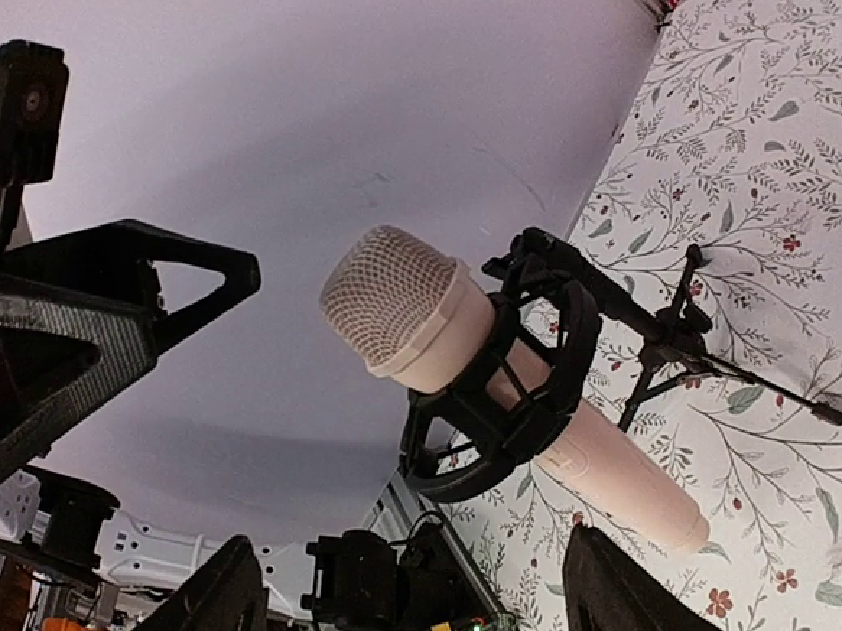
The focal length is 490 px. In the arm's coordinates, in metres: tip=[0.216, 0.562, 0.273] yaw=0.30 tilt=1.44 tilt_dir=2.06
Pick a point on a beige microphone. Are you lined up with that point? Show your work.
Beige microphone: pixel (408, 306)
Where the gripper would land if lowered vertically: (793, 596)
Offset right in the picture ≈ 0.003 m
Offset up in the picture ≈ 0.079 m
Picture right, in the arm's axes = (cos(yaw), sin(yaw)) = (cos(0.30), sin(0.30)) = (0.955, 0.296)
Picture up, in the arm's axes = (-sin(yaw), cos(yaw)) = (-0.296, 0.955)
Move = offset right × picture right + offset up × picture up = 0.003 × (0.955, 0.296) + 0.079 × (-0.296, 0.955) = (-0.021, 0.076) m
Goal = tip + move = (0.216, 0.562) + (-0.021, 0.076) = (0.195, 0.638) m
Distance to move = √((-0.021)² + 0.076²) = 0.079 m
Lined up (within 0.02 m)? 0.079 ≥ 0.02, so no
